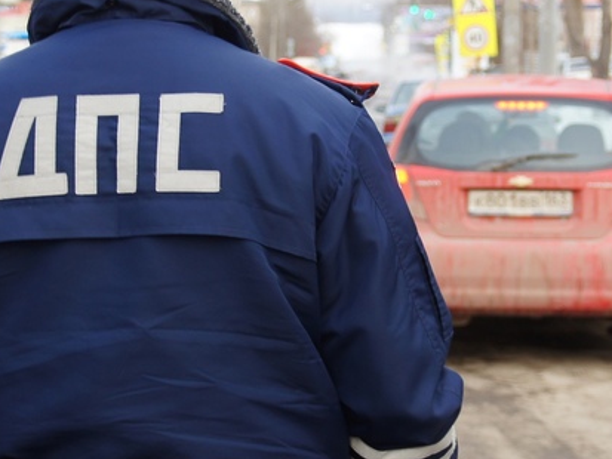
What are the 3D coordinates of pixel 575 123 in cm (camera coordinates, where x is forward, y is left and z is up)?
(946, -152, 60)

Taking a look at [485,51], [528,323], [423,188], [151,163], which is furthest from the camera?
[485,51]

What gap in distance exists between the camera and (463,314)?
9.33 meters

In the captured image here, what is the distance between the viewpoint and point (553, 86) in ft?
32.1

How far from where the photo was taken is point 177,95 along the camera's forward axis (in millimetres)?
2316

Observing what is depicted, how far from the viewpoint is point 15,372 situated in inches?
89.6

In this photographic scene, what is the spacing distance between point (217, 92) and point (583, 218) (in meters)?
6.87

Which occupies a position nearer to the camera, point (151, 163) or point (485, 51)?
point (151, 163)

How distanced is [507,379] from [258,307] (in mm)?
6863

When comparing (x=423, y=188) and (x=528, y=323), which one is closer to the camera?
(x=423, y=188)

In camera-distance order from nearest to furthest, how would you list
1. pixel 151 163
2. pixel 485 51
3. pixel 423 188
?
pixel 151 163
pixel 423 188
pixel 485 51

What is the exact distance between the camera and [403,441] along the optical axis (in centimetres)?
240

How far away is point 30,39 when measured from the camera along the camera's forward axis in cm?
253

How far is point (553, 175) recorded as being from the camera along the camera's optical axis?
29.7 ft

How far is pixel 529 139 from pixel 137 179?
7.28 m

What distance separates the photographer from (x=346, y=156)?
2.34 meters

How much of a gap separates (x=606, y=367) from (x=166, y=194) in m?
7.39

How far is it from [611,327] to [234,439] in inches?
336

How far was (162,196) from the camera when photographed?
2.26 metres

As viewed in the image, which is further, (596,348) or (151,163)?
(596,348)

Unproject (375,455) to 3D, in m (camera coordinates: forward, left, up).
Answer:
(2.42, -0.10, -0.33)

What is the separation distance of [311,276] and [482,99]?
7430mm

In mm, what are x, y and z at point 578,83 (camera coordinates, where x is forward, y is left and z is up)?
(9912, -1613, 861)
